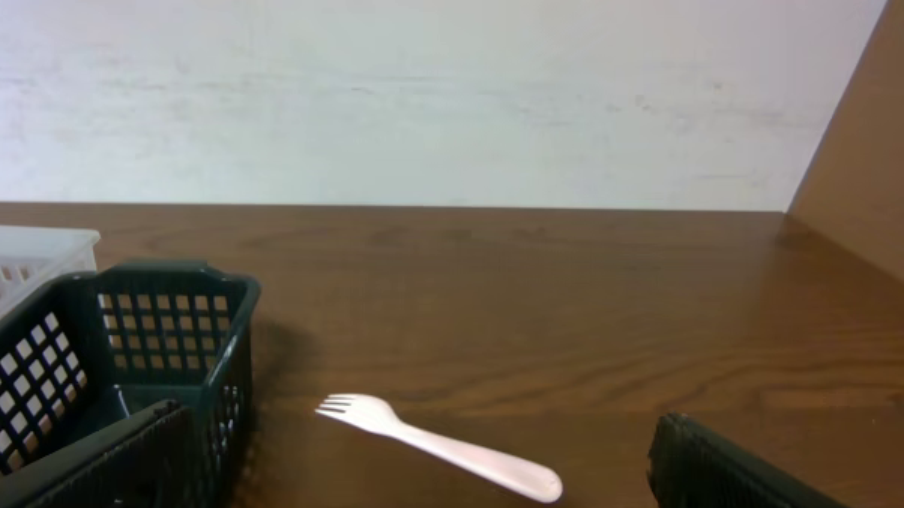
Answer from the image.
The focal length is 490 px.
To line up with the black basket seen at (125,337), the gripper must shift left.
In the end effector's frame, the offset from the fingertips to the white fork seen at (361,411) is 39 mm to the left, 149 mm down and 181 mm forward.
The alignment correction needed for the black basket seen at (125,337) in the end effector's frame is 193 mm to the left and 101 mm down.
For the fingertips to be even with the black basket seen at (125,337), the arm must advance 194 mm.
